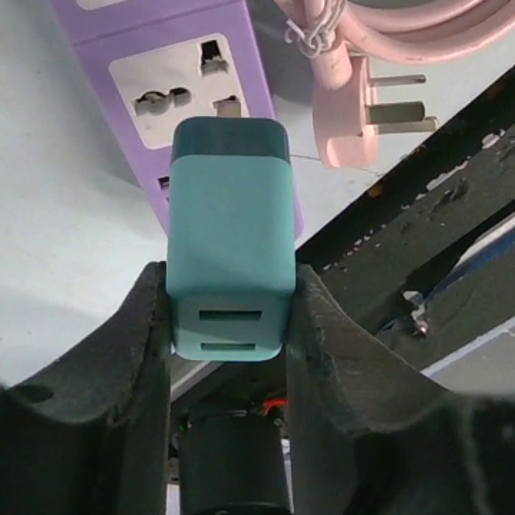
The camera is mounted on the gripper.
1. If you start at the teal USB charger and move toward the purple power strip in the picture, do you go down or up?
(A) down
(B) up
(B) up
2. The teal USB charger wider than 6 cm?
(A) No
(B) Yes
(A) No
